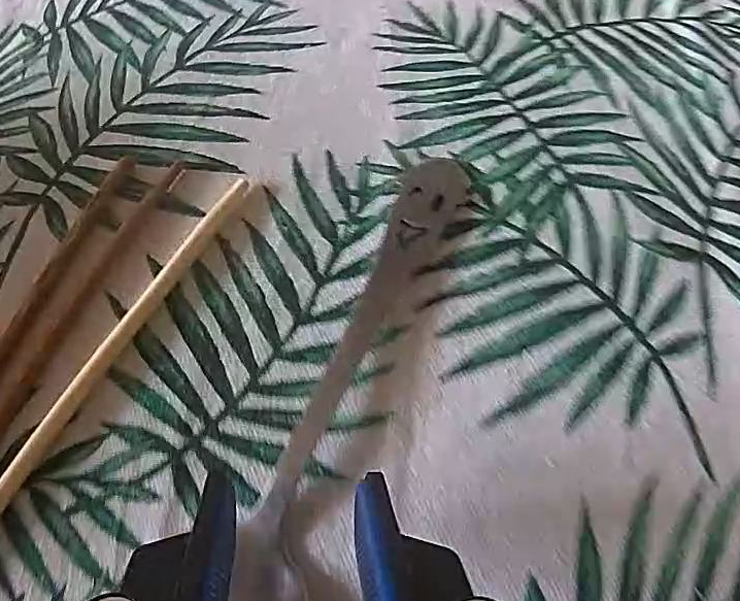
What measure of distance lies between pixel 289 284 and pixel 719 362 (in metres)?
0.118

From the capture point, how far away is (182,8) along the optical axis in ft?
0.756

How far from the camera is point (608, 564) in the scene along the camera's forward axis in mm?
129

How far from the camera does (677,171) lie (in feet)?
0.602

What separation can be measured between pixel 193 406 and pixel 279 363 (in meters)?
0.024

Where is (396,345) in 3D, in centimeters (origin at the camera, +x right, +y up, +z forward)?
(0.7, -1.1, 15.7)

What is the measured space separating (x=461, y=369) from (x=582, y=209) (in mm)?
63

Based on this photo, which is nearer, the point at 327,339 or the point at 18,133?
the point at 327,339

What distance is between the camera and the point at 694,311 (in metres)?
0.160

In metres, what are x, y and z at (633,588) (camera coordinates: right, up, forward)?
(0.062, -0.064, 0.126)

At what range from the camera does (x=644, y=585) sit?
12.6 cm

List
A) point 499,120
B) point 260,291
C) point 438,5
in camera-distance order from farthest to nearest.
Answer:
point 438,5 > point 499,120 > point 260,291

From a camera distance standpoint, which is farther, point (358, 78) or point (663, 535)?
point (358, 78)

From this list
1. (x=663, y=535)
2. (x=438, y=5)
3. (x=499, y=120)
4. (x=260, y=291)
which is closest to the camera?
(x=663, y=535)

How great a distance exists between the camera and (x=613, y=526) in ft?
0.438

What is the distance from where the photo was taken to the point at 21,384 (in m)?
0.152

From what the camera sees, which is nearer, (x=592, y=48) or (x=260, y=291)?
(x=260, y=291)

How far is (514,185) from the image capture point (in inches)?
7.10

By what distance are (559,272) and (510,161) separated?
4.0 cm

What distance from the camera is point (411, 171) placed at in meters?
0.182

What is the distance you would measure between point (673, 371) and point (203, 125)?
158mm

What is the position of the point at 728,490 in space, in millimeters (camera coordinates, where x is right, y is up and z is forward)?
(91, -45, 136)

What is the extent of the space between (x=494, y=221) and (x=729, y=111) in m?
0.110
